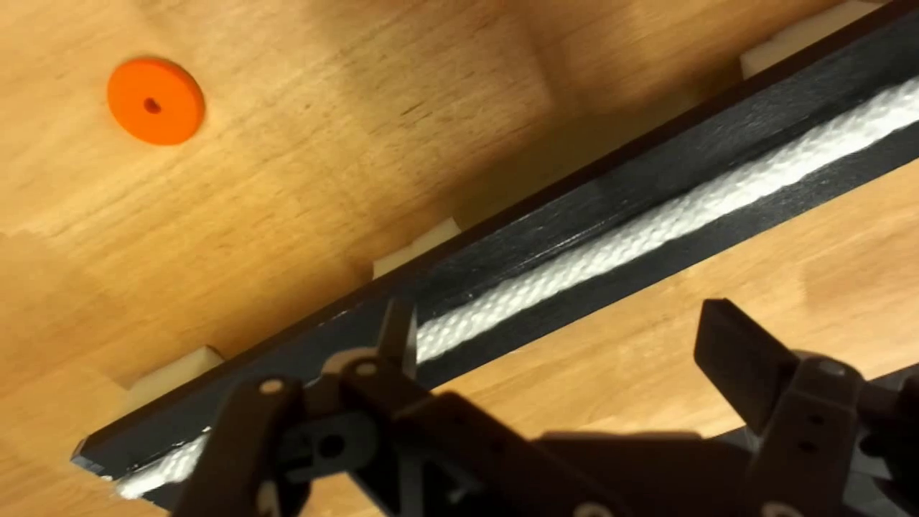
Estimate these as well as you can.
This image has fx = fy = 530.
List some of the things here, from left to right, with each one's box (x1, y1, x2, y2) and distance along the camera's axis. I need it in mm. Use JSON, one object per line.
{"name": "black wooden bar", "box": [73, 0, 919, 479], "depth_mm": 200}
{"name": "orange disc", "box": [108, 58, 205, 145], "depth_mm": 231}
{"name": "white braided rope", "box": [116, 79, 919, 498], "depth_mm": 202}
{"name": "light wooden block", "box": [123, 347, 223, 414], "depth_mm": 318}
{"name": "light wooden block", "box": [373, 218, 461, 279], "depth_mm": 281}
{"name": "light wooden block", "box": [740, 0, 880, 78], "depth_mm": 233}

